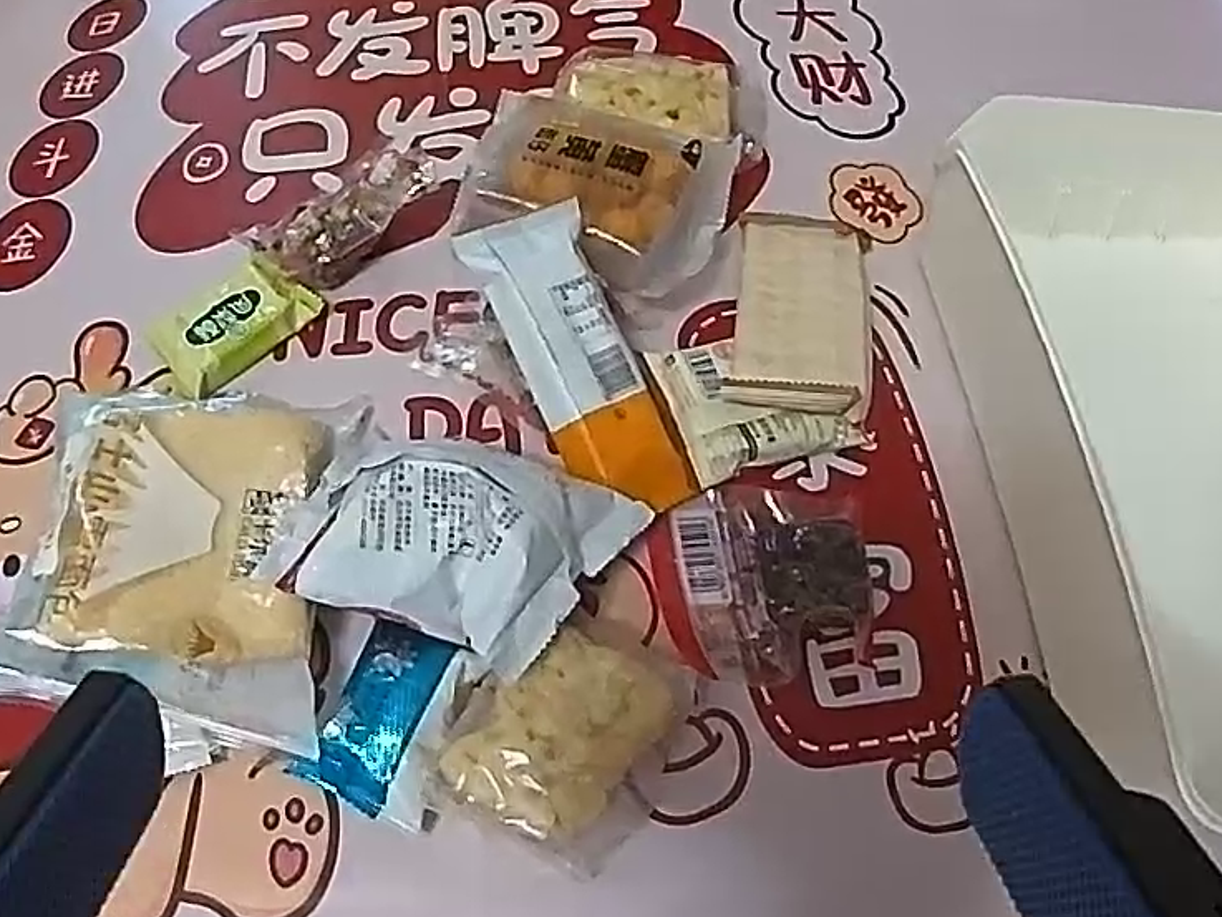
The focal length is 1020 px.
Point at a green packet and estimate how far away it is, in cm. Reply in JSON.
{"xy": [209, 339], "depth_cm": 41.6}
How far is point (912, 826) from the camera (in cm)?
31.5
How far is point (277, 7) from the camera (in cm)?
58.4
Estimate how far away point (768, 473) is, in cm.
39.7
